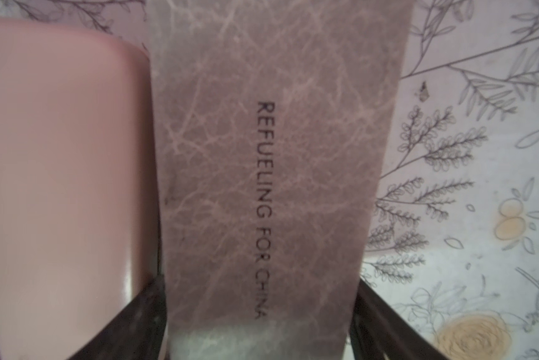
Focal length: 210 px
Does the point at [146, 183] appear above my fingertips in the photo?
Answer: Yes.
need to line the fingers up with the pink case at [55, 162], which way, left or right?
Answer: left
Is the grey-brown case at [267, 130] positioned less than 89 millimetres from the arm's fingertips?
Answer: Yes.
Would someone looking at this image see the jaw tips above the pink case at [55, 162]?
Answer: No.
